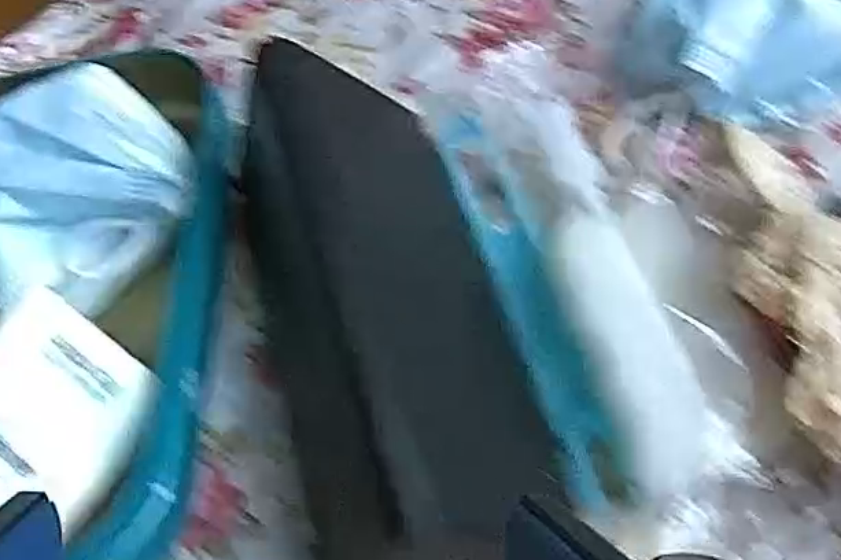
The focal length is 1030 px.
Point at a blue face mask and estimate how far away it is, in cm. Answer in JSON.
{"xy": [73, 183], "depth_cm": 30.4}
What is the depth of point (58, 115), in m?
0.315
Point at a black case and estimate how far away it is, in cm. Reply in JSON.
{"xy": [375, 320], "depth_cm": 22.8}
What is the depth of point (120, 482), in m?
0.265
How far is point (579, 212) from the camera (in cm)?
28.4
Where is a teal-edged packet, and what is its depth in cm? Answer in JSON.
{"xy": [581, 306], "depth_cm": 26.4}
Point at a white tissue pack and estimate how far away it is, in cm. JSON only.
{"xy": [18, 430], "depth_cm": 25.7}
